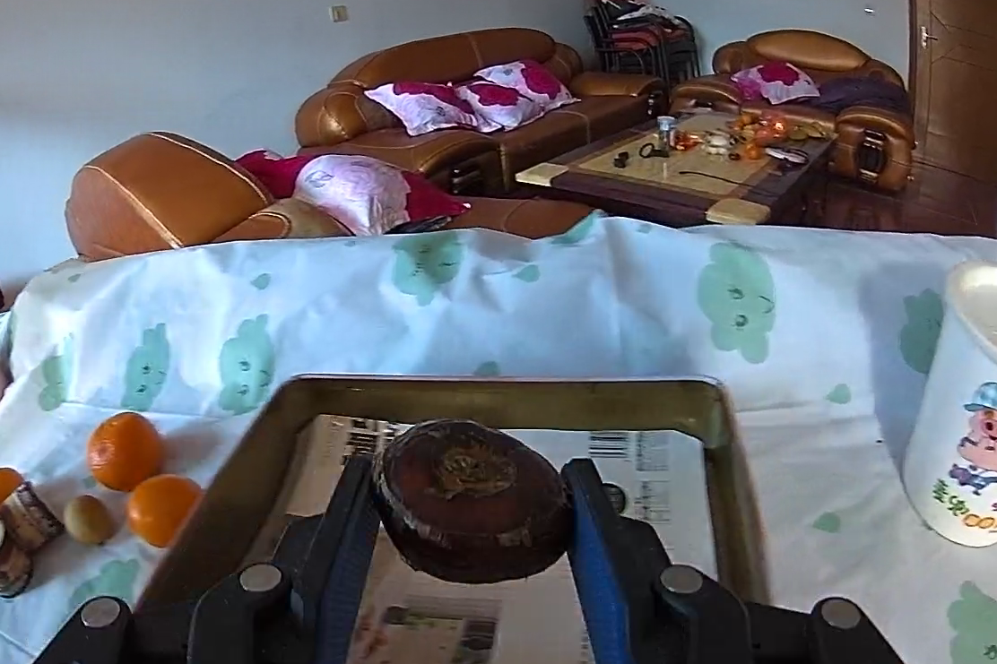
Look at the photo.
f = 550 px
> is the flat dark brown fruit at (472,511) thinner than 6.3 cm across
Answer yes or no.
yes
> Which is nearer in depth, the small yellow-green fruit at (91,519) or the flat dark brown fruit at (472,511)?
I'd say the flat dark brown fruit.
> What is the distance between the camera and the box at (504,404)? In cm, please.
It's about 24.2 cm away.
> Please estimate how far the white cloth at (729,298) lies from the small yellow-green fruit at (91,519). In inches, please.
Looks like 13.8 in.
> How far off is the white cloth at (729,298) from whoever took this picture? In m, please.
I'd estimate 0.266 m.
